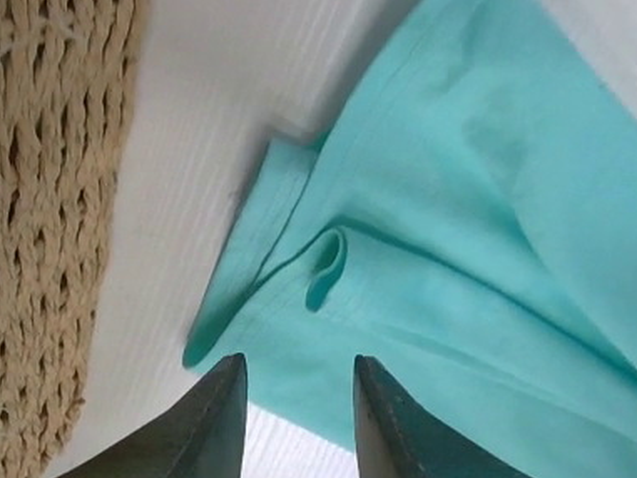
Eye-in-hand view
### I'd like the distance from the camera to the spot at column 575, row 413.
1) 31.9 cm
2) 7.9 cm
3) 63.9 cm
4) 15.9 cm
1)

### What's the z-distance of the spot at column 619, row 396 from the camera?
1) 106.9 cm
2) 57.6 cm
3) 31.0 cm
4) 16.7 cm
3)

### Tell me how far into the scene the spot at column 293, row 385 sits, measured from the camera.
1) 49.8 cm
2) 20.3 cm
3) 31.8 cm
3)

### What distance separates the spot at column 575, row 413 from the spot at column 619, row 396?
2.2 cm.

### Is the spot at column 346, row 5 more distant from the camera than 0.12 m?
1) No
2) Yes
2)

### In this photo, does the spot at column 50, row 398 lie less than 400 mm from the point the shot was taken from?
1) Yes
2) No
1)

